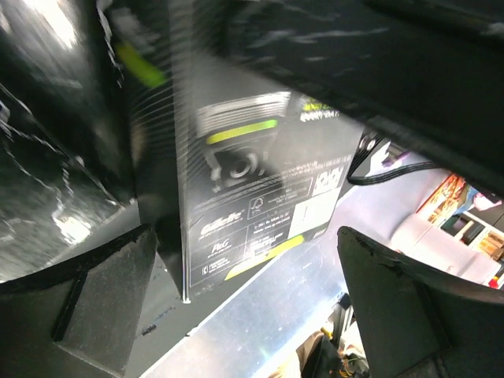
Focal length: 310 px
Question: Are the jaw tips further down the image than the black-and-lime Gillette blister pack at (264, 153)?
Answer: Yes.

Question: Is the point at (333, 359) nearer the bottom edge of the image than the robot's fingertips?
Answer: Yes.

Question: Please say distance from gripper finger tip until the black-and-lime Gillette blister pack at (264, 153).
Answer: About 4.9 centimeters.

